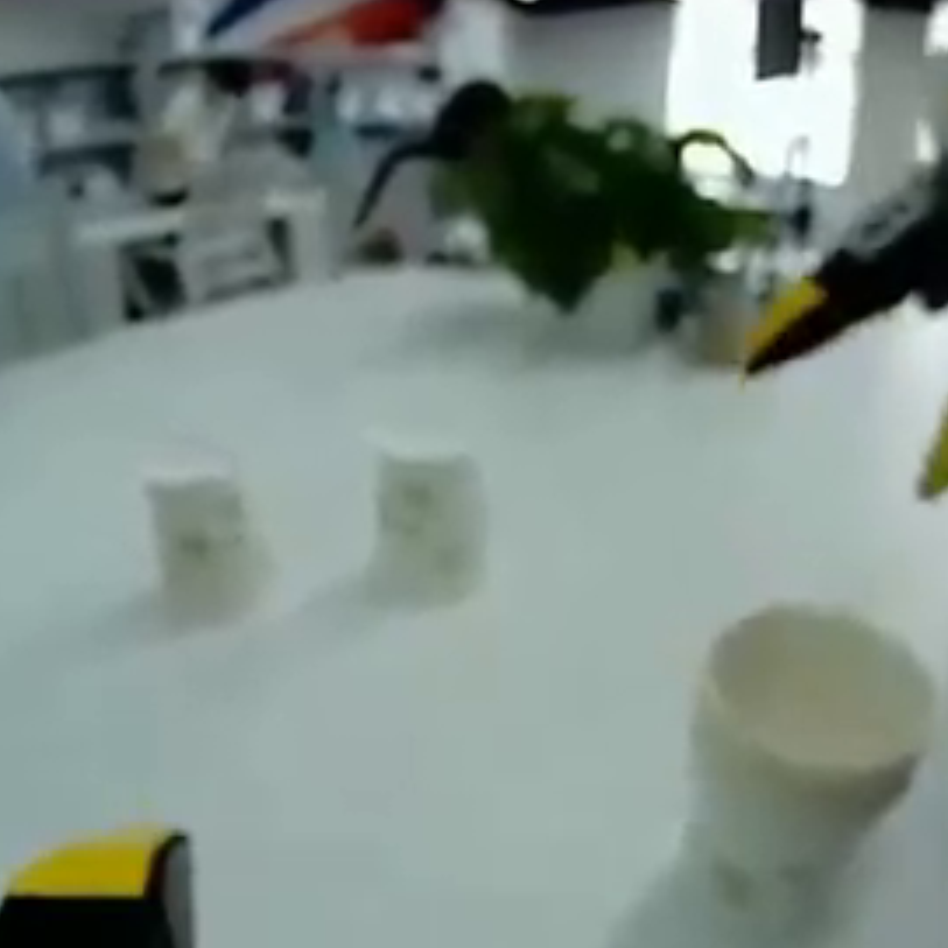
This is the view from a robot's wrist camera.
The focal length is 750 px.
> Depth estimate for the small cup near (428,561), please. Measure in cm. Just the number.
40.4
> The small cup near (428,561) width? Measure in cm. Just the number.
5.8
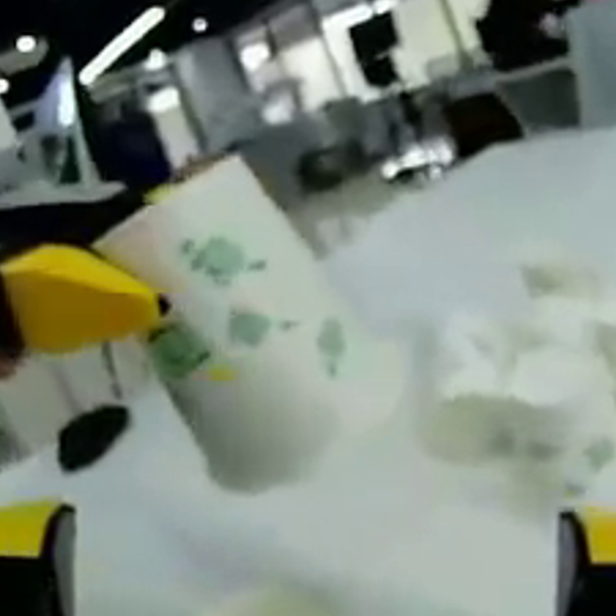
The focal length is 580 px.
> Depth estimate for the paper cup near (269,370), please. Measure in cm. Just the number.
15.1
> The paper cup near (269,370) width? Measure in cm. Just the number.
5.4
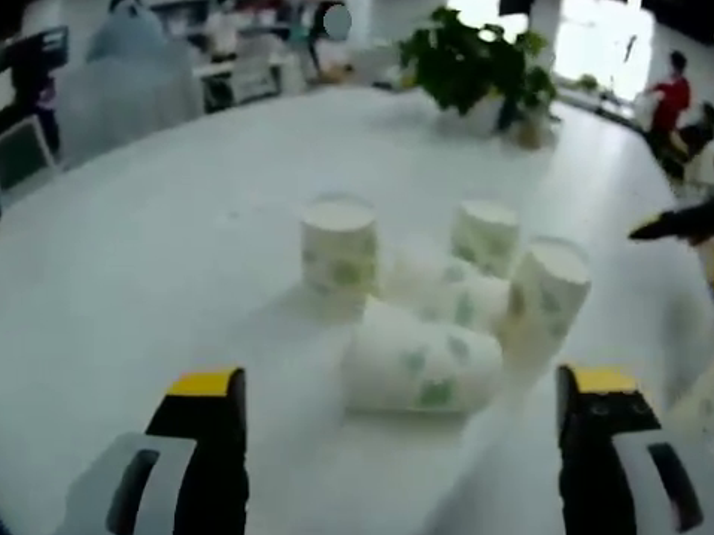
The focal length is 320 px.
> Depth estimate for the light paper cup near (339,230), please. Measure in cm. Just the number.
20.5
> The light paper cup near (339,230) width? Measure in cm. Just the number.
5.2
